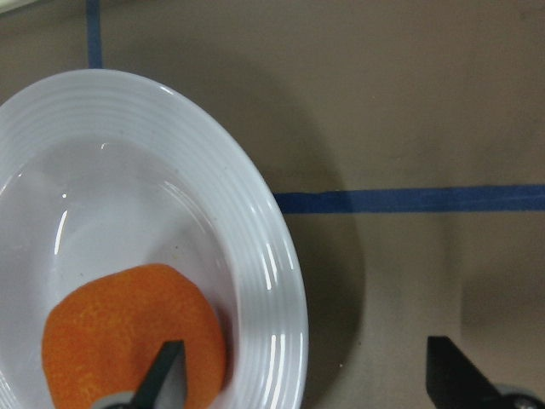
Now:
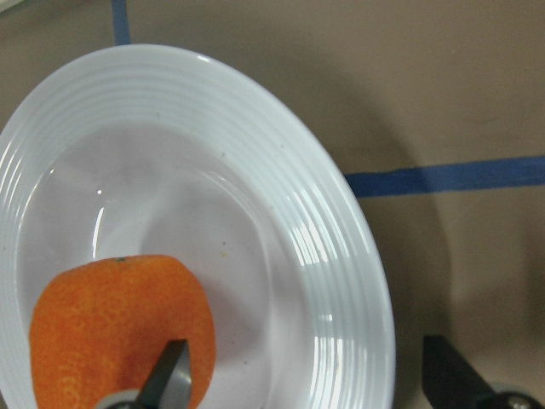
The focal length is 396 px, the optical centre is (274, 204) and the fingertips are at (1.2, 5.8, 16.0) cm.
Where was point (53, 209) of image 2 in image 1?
[19, 208]
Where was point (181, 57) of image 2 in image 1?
[148, 86]
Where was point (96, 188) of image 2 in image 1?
[61, 192]
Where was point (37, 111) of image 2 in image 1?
[12, 118]
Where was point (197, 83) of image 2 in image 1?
[159, 109]
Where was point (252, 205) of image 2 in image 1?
[200, 215]
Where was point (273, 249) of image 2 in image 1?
[216, 254]
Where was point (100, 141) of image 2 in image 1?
[67, 150]
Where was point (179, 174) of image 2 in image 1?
[137, 183]
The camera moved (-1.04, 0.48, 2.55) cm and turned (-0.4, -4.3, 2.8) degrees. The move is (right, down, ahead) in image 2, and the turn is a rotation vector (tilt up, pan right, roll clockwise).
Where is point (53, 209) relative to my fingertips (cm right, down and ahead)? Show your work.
Same point in image 1: (19, 208)
Lens distortion: small
Without the rotation = (19, 208) rotated by (0.4, 4.3, -2.8) degrees = (60, 216)
Shift in x = 60 − 53 = 7 px, too small to triangulate
Depth by eye ≈ 20.1 cm
Right of the camera = (x − centre x) × depth ÷ focal length = (53 − 274) × 20.1 ÷ 396 = -11.2 cm
Down from the camera = (y − centre y) × depth ÷ focal length = (209 − 204) × 20.1 ÷ 396 = 0.3 cm
From the fingertips = (right, down, depth) − fingertips = (-11.2, 0.3, 20.1) − (1.2, 5.8, 16.0) = (-12.4, -5.5, 4.1) cm
Is that point where the fingertips would close? no
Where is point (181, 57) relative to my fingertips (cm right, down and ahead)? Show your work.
Same point in image 1: (148, 86)
Lens distortion: small
Without the rotation = (148, 86) rotated by (0.4, 4.3, -2.8) degrees = (174, 91)
Shift in y = 91 − 57 = 34 px
Pixels from centre = 91 − 204 = -113 px
Depth = (focal length × move down − pixels from centre × move ahead) ÷ shift = (396 × 0.48 − (-113) × 2.55) ÷ 34 = (190.08 − (-288.15)) ÷ 34 = 478.23 ÷ 34 = 14.1 cm
Right of the camera = (x − centre x) × depth ÷ focal length = (181 − 274) × 14.1 ÷ 396 = -3.3 cm
Down from the camera = (y − centre y) × depth ÷ focal length = (57 − 204) × 14.1 ÷ 396 = -5.2 cm
From the fingertips = (right, down, depth) − fingertips = (-3.3, -5.2, 14.1) − (1.2, 5.8, 16.0) = (-4.5, -11.0, -1.9) cm
Is that point where the fingertips would close? no
